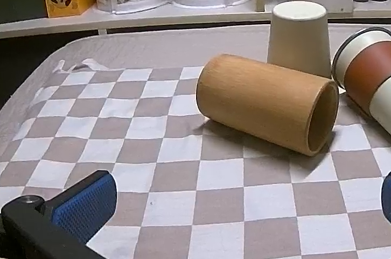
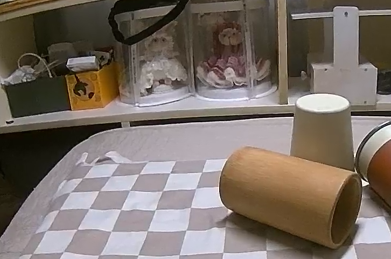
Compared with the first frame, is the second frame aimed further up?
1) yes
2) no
1
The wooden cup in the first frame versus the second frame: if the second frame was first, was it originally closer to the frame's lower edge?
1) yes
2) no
1
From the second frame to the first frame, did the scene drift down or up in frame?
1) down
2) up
2
